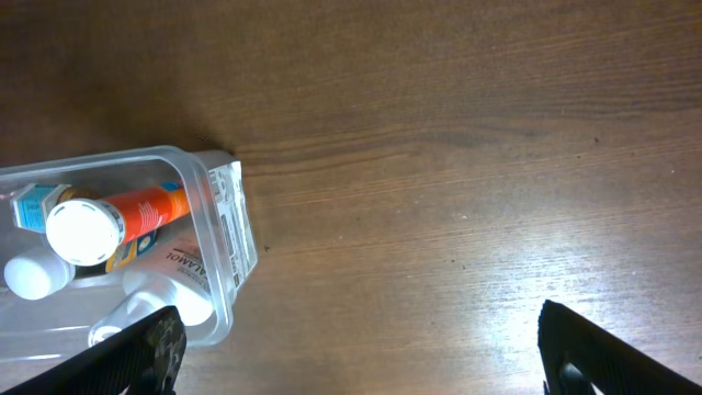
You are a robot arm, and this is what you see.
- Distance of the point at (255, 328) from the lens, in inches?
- 13.6 in
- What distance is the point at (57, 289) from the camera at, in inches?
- 8.9 in
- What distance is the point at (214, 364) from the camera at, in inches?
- 14.1 in
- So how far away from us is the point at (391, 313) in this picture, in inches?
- 13.0 in
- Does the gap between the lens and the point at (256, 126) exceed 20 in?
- no
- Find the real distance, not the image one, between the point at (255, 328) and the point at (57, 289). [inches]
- 6.6 in
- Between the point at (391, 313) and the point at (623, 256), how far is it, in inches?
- 8.1 in
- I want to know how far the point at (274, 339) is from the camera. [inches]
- 13.6 in
